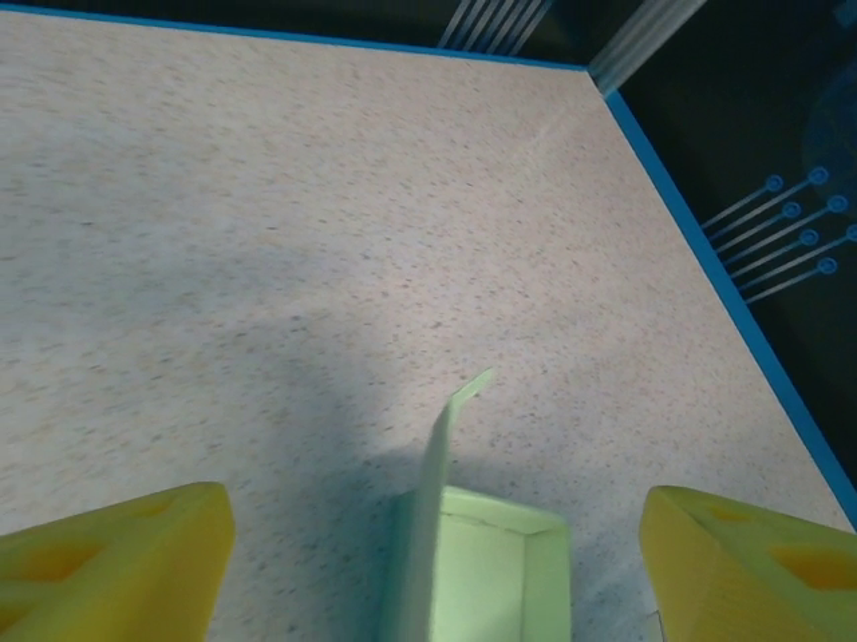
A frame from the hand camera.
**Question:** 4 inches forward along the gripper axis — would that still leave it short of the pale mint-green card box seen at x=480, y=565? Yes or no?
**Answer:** Yes.

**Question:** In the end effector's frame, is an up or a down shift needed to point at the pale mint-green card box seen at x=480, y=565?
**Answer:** Down.

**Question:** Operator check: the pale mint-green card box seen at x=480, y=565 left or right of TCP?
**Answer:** right

